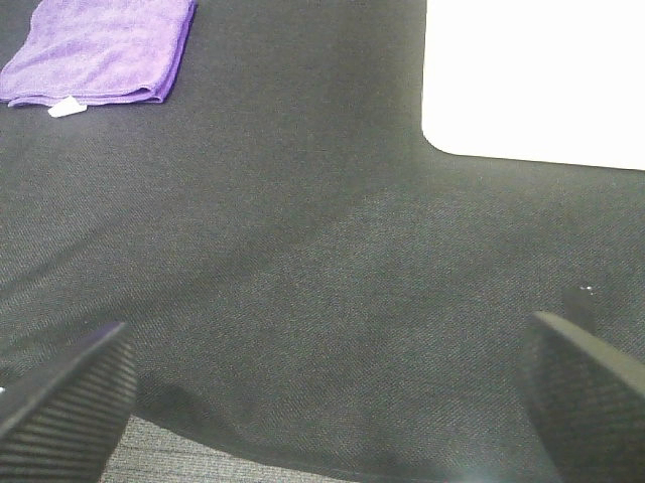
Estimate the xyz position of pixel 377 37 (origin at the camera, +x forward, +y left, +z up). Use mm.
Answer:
(534, -58, 197)

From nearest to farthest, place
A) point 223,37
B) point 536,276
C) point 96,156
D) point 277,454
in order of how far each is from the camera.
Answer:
point 277,454 → point 536,276 → point 96,156 → point 223,37

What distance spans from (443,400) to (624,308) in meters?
0.146

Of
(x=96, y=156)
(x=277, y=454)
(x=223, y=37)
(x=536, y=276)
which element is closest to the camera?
(x=277, y=454)

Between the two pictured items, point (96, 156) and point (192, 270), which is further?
point (96, 156)

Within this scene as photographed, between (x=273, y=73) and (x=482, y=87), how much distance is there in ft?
0.663

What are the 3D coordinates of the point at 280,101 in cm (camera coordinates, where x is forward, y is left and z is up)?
(48.5, 4.0, 11.9)

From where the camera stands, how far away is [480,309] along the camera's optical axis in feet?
1.171

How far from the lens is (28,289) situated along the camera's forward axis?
1.235 ft

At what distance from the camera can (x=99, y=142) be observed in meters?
0.463

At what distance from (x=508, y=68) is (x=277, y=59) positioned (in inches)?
8.90

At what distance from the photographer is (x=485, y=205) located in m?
0.406

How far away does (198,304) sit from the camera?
366mm

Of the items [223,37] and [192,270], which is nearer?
[192,270]

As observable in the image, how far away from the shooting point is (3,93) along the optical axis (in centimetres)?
50.3

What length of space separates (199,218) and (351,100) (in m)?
0.186

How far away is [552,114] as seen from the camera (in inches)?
17.56

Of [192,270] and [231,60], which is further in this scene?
[231,60]

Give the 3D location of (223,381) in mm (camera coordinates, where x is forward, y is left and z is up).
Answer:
(332, 65, -104)

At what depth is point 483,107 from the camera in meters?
0.457

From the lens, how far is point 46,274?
0.384 meters

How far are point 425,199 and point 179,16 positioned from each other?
1.114ft

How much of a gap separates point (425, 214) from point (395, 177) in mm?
45
